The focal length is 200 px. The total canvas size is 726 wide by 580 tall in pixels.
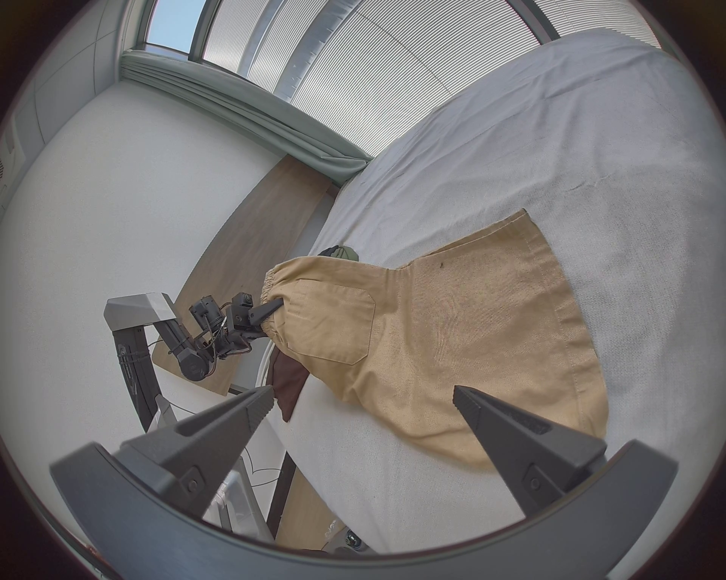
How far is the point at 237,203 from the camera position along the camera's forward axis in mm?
958

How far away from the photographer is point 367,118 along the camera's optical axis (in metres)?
0.94

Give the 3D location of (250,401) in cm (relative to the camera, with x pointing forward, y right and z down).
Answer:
(6.9, -4.7, 4.7)

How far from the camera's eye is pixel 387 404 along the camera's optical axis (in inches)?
8.99

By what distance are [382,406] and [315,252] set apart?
31.77 inches

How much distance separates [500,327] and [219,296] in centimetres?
103.6

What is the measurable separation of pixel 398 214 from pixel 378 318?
0.29 metres

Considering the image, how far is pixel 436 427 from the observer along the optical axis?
17.3 centimetres

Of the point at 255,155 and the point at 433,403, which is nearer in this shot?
the point at 433,403

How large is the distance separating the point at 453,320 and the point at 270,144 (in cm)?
154.6

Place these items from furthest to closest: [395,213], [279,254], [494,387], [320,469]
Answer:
1. [279,254]
2. [395,213]
3. [320,469]
4. [494,387]

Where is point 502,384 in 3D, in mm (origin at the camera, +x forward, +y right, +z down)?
(148, 131, 87)

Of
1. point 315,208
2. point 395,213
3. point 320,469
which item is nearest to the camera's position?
point 320,469

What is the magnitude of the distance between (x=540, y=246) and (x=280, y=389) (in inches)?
24.77

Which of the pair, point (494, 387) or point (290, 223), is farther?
point (290, 223)

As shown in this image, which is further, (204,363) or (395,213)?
(395,213)

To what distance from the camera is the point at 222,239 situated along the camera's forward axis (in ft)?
2.83

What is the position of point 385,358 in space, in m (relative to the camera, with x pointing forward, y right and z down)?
(0.269, 0.033, 0.096)

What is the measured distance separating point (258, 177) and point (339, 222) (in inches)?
28.46

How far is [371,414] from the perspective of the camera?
24.4 centimetres

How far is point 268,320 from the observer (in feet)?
0.99

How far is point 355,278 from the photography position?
30.8cm

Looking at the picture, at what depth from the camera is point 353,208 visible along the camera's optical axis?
0.80 meters
